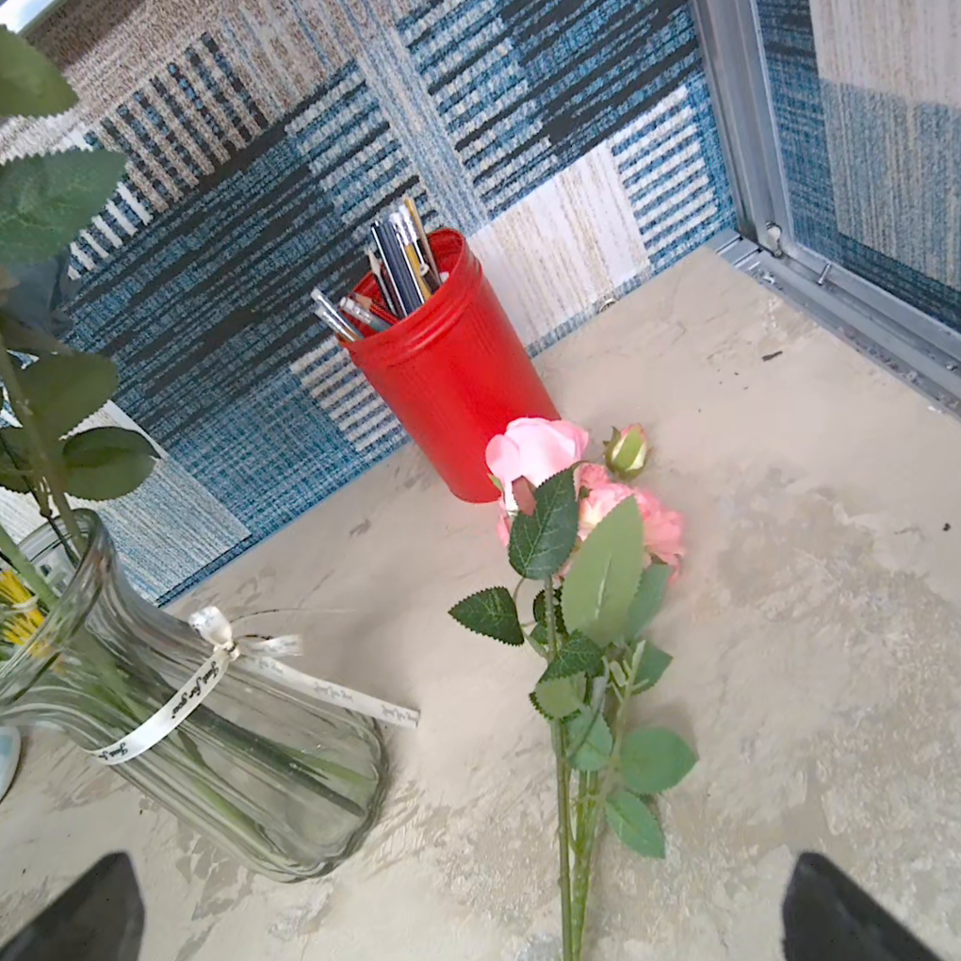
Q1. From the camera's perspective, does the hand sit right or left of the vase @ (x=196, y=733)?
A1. right

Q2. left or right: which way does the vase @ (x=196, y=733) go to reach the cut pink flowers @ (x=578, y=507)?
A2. right

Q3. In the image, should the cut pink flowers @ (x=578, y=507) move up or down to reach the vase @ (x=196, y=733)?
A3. down

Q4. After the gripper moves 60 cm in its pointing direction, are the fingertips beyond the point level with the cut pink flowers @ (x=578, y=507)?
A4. yes

